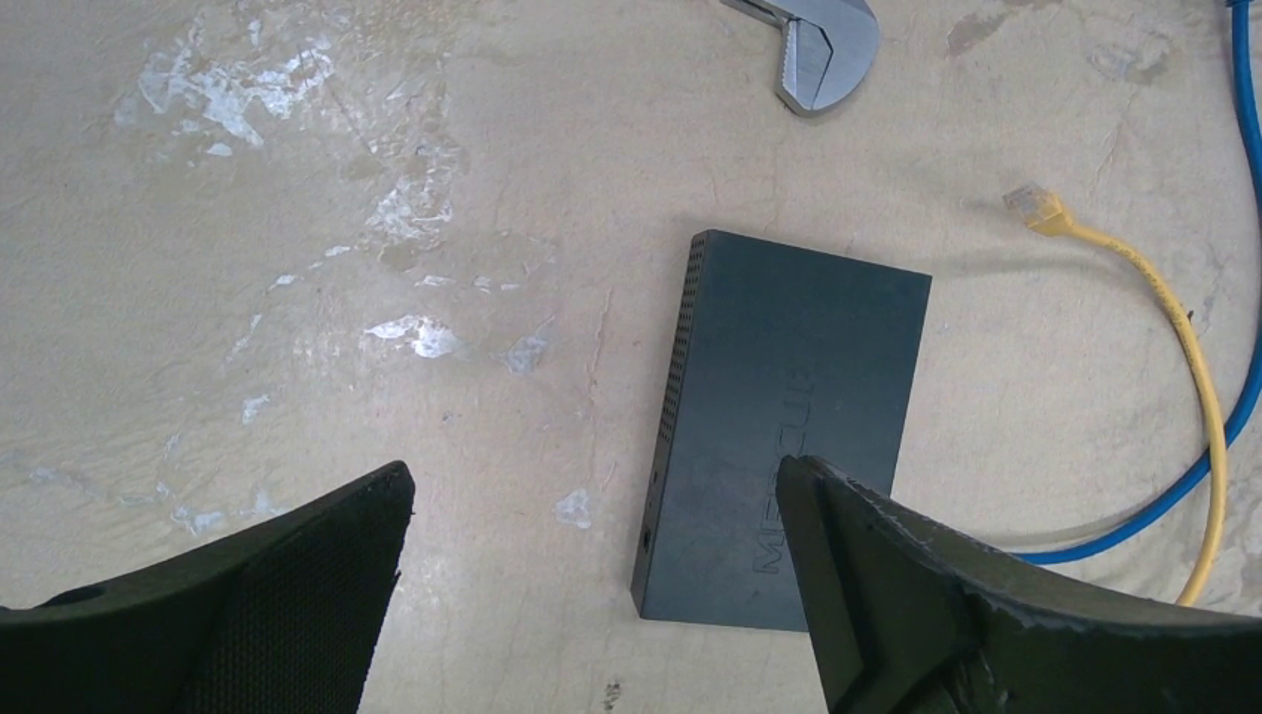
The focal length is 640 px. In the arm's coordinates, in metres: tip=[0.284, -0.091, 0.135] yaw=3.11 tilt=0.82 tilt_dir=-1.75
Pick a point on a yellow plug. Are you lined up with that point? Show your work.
Yellow plug: pixel (1036, 204)
Where the gripper would land if lowered straight down: (574, 410)
Error right in the image ≈ 0.219 m
Error up in the image ≈ 0.096 m
Image right, in the arm's axes = (cos(yaw), sin(yaw)) = (cos(3.11), sin(3.11)) = (-1.000, 0.032)
Image up, in the arm's axes = (-sin(yaw), cos(yaw)) = (-0.032, -1.000)
Move = error right × image right + error up × image up = 0.219 × (-1.000, 0.032) + 0.096 × (-0.032, -1.000) = (-0.222, -0.089) m
Target = tip + move = (0.284, -0.091) + (-0.222, -0.089) = (0.062, -0.180) m
Distance to move = √((-0.222)² + (-0.089)²) = 0.239 m
Lined up (within 0.02 m)? 0.239 ≥ 0.02, so no
